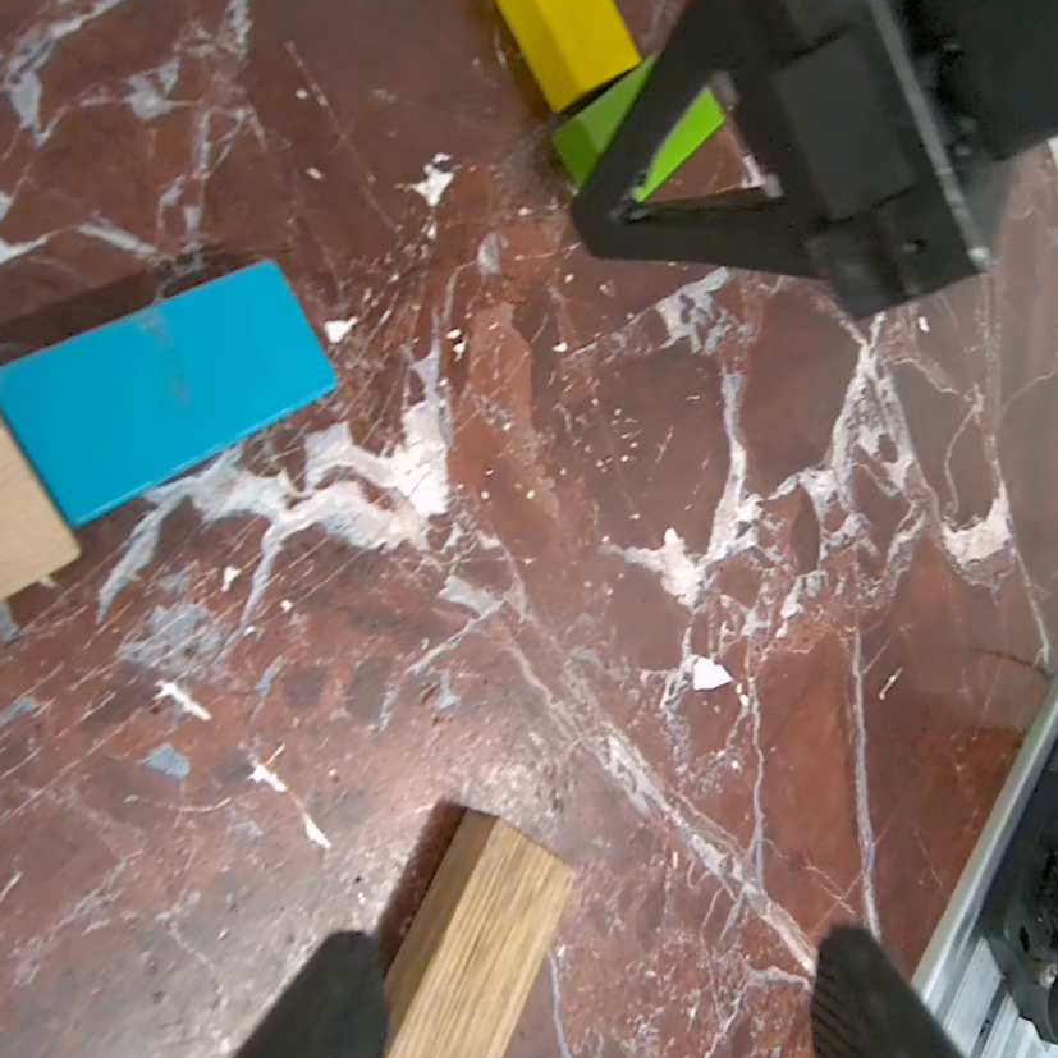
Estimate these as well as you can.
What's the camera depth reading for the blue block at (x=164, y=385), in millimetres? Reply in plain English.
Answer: Roughly 170 mm.
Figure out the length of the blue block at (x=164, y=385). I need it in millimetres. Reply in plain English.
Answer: 59 mm end to end.
